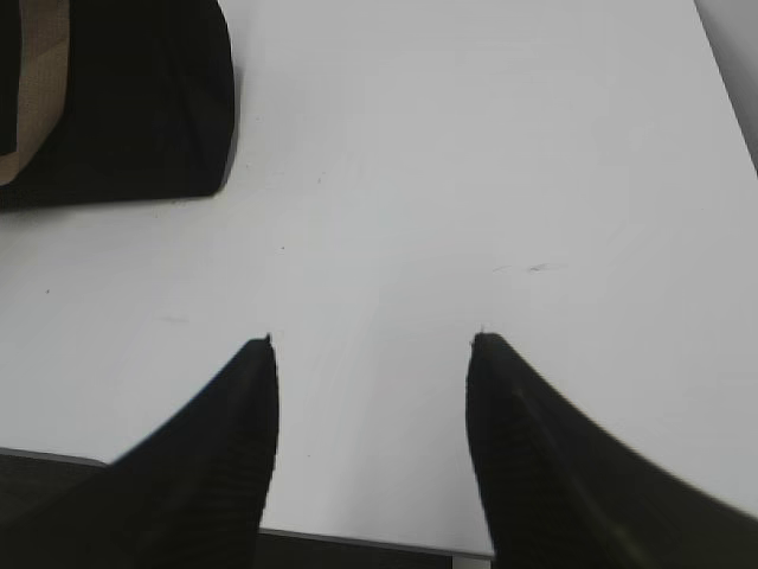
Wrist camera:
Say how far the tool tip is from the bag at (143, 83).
303 millimetres
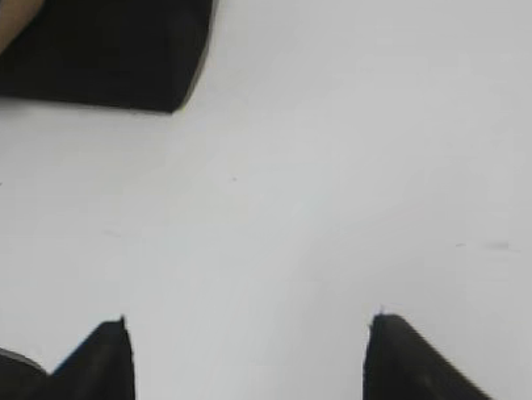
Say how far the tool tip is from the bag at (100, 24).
329 millimetres
